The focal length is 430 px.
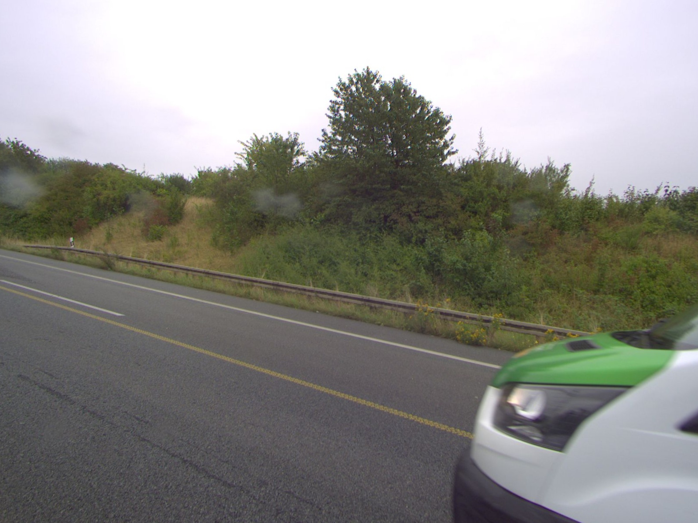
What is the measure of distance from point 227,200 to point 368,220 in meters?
12.7

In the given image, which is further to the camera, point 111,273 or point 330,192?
point 330,192

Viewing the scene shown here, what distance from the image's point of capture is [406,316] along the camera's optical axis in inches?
533

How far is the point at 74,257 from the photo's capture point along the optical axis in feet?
79.2

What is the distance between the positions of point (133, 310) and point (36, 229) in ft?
107

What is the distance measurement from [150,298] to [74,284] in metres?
2.98

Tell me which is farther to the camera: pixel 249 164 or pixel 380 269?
pixel 249 164

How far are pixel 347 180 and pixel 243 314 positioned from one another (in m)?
15.2

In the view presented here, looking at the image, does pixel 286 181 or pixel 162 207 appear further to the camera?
pixel 162 207

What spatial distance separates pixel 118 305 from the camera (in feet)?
34.2

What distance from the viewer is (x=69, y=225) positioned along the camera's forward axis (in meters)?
34.8

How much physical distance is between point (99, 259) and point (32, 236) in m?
18.3

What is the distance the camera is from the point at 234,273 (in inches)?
861

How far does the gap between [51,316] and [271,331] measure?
156 inches

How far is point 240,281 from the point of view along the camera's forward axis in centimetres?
1754

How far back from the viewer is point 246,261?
66.2 ft

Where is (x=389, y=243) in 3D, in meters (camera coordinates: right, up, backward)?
(1.88, 0.79, -19.87)

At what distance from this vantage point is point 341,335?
32.8 ft

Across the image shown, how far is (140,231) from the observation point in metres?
31.9

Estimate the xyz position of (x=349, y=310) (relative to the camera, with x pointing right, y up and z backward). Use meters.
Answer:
(0.01, -1.59, -14.52)

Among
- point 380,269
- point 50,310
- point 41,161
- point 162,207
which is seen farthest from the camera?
point 41,161

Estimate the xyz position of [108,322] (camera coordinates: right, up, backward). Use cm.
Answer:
(-437, -107, -794)

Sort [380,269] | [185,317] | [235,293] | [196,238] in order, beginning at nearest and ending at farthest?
[185,317]
[235,293]
[380,269]
[196,238]
